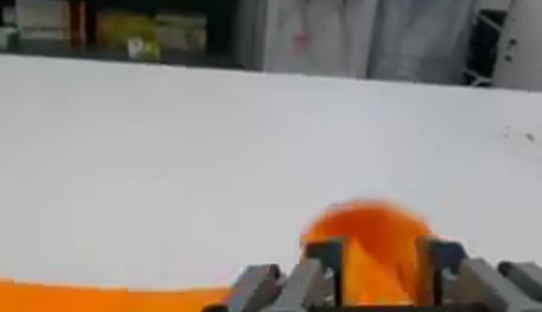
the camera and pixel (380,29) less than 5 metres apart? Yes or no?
yes
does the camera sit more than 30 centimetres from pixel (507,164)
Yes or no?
yes
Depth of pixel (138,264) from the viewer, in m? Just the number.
0.385
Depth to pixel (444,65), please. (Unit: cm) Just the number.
202.7
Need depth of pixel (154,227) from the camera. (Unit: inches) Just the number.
16.6
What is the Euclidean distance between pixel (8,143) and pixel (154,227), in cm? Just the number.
16.7
